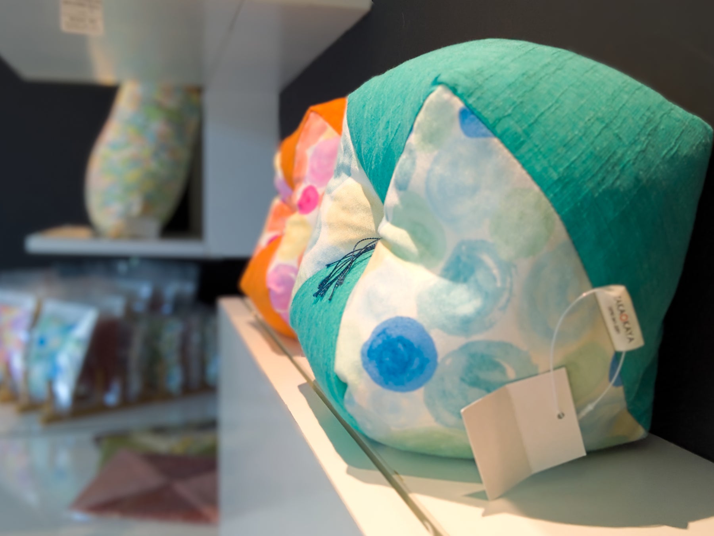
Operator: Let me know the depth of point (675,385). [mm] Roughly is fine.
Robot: 555 mm
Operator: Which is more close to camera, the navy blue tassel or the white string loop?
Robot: The white string loop
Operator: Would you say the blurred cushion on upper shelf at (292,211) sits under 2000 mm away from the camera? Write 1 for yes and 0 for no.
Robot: 1
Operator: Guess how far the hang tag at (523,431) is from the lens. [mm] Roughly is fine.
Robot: 503 mm
